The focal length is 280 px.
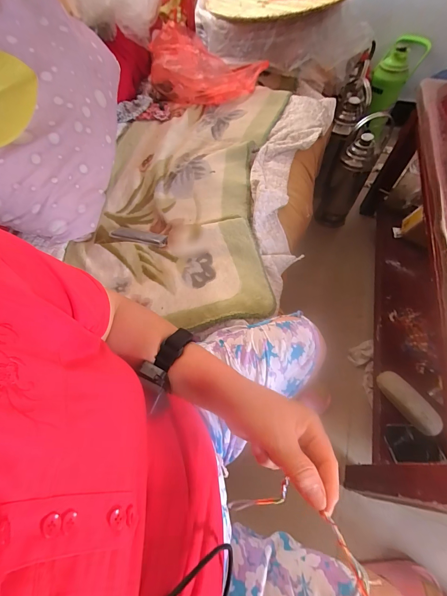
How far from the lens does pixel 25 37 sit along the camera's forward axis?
0.611 m

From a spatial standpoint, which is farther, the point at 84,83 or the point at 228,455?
the point at 84,83

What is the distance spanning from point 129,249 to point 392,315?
799 millimetres

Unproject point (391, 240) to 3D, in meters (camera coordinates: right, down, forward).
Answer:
(0.585, -0.211, 1.078)

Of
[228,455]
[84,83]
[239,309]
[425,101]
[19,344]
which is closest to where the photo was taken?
[19,344]

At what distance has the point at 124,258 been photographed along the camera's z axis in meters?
0.645

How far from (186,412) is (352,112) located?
120.8 centimetres

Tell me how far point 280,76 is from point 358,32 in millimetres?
319

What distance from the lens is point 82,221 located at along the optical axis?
0.663 metres

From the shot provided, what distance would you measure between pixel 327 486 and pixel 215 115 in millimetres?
947

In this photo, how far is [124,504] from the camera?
23.1 centimetres

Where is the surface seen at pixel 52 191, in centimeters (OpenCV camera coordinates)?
(-39.8, -24.6, 60.1)

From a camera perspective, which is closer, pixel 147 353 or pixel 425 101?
pixel 147 353

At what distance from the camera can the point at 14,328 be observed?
0.190 m

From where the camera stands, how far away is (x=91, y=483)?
0.703ft

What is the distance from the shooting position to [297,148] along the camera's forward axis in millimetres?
780

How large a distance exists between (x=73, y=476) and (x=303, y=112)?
1.025m

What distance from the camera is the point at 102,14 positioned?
31.13 inches

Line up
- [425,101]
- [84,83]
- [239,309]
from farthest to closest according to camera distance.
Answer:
[425,101], [84,83], [239,309]

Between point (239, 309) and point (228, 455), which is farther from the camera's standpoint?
point (239, 309)

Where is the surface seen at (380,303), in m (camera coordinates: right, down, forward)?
(0.483, 0.013, 0.955)

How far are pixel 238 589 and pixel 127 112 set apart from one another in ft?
3.867

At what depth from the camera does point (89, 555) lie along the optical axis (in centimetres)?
19.4
